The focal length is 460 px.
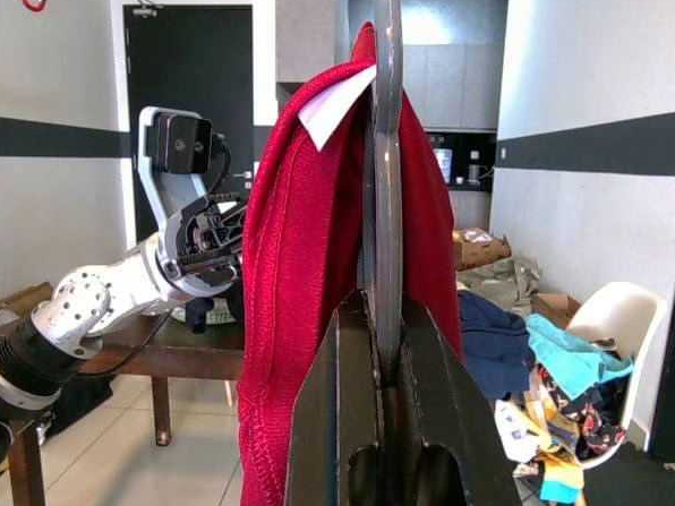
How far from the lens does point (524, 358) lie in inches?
32.84

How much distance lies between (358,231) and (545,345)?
0.956 m

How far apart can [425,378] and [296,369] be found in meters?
0.049

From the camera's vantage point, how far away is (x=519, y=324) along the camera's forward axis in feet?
2.788

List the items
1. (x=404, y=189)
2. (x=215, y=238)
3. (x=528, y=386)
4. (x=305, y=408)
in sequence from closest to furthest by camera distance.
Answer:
(x=305, y=408) < (x=404, y=189) < (x=215, y=238) < (x=528, y=386)

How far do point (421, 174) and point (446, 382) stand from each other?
0.156 feet

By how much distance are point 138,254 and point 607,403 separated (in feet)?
3.130

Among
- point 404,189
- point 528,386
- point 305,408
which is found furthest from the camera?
point 528,386

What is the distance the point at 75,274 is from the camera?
357mm

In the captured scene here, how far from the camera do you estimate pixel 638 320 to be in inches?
37.24

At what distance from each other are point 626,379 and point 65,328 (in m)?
0.982

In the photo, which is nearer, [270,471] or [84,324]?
[270,471]

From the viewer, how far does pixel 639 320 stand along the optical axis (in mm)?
943

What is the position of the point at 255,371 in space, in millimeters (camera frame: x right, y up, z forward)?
(-21, -31, 118)

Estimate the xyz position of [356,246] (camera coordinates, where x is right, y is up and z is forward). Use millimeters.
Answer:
(5, 2, 115)

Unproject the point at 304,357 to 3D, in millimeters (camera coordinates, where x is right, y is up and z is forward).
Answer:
(-8, -26, 113)

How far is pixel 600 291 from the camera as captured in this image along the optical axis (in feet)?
3.446

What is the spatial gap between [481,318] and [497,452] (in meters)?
0.833

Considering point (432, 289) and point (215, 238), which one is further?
point (215, 238)

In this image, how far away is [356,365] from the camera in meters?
0.074

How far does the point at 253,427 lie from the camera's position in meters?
0.117

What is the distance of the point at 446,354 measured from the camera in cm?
7.6

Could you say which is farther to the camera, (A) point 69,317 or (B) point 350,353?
(A) point 69,317
